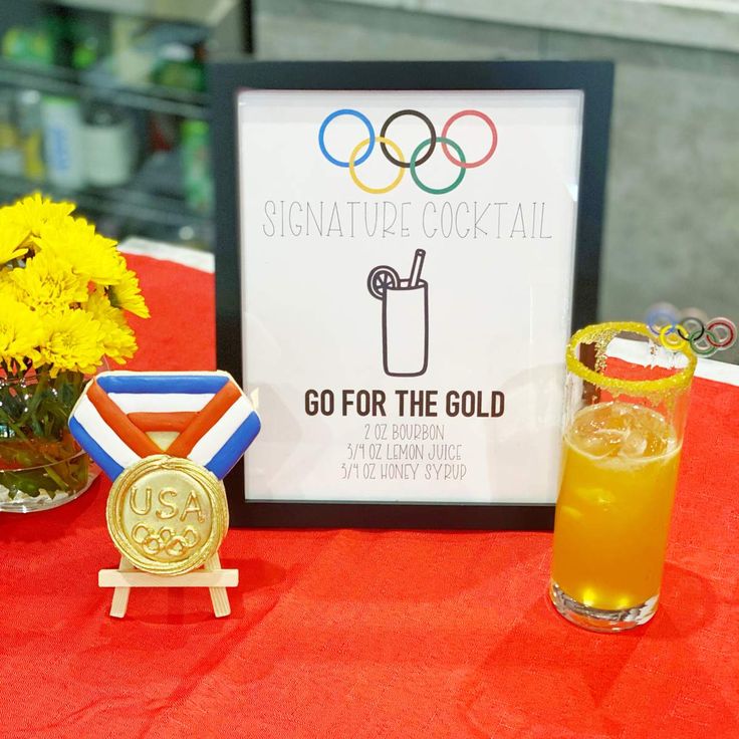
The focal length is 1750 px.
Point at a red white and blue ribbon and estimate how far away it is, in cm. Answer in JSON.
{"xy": [164, 410], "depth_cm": 88.9}
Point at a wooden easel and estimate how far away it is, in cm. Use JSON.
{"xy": [177, 580], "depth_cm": 89.8}
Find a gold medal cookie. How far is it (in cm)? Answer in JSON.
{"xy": [167, 514], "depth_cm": 87.5}
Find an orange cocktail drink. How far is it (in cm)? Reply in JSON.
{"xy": [617, 478], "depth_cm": 86.1}
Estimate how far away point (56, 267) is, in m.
0.912
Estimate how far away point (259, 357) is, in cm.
94.3
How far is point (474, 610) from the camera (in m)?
0.907
